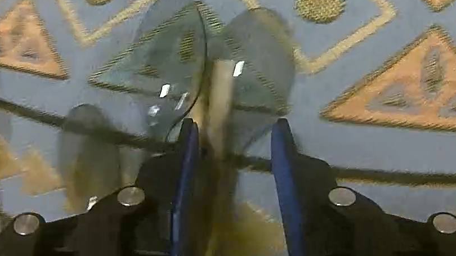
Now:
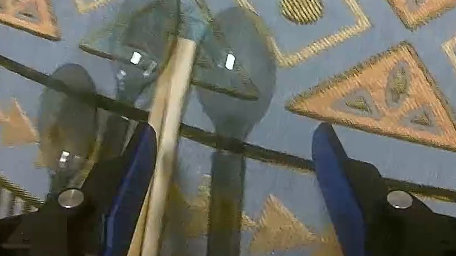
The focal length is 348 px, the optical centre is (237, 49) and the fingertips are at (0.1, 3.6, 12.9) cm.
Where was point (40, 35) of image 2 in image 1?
[46, 76]
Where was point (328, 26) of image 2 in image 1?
[351, 21]
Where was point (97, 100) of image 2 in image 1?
[117, 138]
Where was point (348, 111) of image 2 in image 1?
[385, 110]
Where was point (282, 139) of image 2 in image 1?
[322, 151]
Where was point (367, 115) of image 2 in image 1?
[404, 111]
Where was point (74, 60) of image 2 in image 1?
[85, 98]
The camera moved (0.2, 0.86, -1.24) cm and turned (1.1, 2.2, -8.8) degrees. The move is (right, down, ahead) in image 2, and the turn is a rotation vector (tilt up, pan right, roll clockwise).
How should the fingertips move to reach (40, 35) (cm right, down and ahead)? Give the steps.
Match in image 1: (46, 76)
Lens distortion: too large to triangulate
Depth by eye ~ 16.5 cm
Right of the camera ~ -10.6 cm
Down from the camera ~ -0.7 cm
From the fingertips = (right, down, depth) - fingertips = (-10.6, -0.7, 16.5) - (0.1, 3.6, 12.9) = (-10.7, -4.3, 3.6) cm
If I closed now, would that point be between the fingertips? no
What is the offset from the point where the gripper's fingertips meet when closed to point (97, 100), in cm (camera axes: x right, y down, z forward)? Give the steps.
Match in image 1: (117, 138)
Lens distortion: significant, but it mostly cancels in the depth
With the camera's turn undone = (117, 138) rotated by (-1.1, -2.2, 8.8) degrees = (88, 126)
Shift in y = 126 - 100 = 26 px
Pixels from centre = 126 - 49 = 77 px
Depth = (focal length * move down - pixels from centre * move ahead) / shift = (348 * 0.86 - 77 * (-1.24)) / 26 = (299.28 - (-95.48)) / 26 = 394.76 / 26 = 15.2 cm
Right of the camera ~ -6.5 cm
Down from the camera ~ 2.4 cm
From the fingertips = (right, down, depth) - fingertips = (-6.5, 2.4, 15.2) - (0.1, 3.6, 12.9) = (-6.6, -1.2, 2.3) cm
If I closed now, would that point be between the fingertips? no
